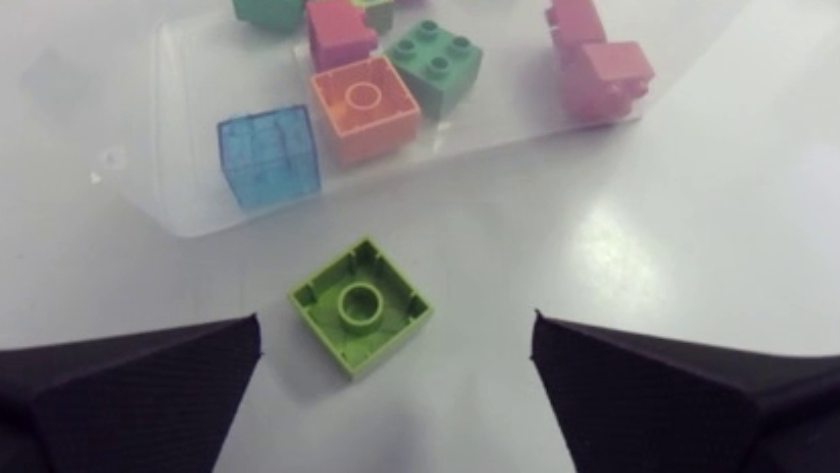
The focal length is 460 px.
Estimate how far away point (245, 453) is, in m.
0.129
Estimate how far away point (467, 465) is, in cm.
13.1
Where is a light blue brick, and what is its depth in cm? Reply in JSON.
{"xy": [280, 180], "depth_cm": 15.7}
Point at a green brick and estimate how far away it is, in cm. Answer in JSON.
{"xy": [361, 306], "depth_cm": 14.0}
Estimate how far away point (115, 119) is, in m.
0.186
